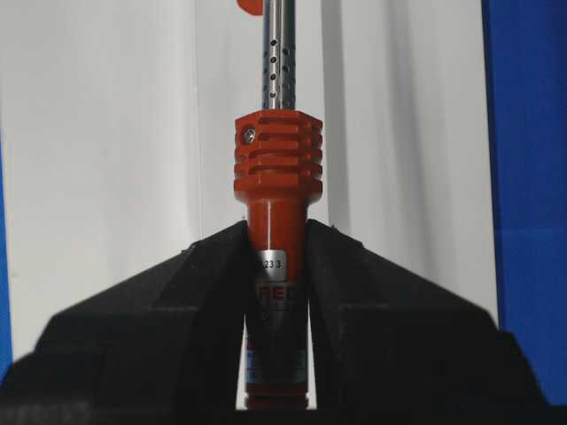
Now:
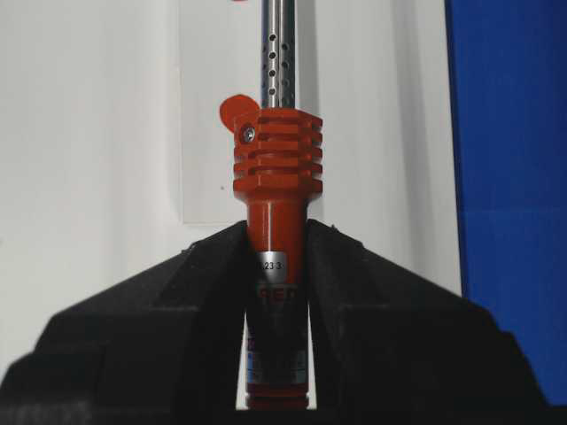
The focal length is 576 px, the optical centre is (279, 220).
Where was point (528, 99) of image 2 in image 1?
out of view
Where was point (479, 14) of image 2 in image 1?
[520, 9]
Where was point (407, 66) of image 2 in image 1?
[439, 70]
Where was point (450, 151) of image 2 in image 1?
[486, 162]
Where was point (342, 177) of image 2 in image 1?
[369, 192]
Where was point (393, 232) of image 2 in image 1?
[425, 250]
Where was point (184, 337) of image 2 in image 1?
on the gripper
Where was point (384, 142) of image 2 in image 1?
[415, 153]
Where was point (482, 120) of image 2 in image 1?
[521, 126]
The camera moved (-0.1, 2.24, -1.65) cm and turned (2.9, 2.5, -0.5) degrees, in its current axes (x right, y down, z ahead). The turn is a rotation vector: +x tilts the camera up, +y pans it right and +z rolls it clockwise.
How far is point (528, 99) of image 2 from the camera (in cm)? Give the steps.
In image 1: out of view, so can't triangulate
Estimated depth: about 31.0 cm
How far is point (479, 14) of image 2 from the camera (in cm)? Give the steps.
In image 1: (520, 9)
Lens distortion: small
With the camera's turn undone = (520, 9) rotated by (-2.9, -2.5, 0.5) degrees = (489, 47)
Disparity in y = 47 - 14 = 33 px
Pixels from centre = 47 - 220 = -173 px
Depth = (focal length * move down - pixels from centre * move ahead) / disparity = (576 * 2.24 - (-173) * (-1.65)) / 33 = (1290.24 - 285.45) / 33 = 1004.79 / 33 = 30.4 cm
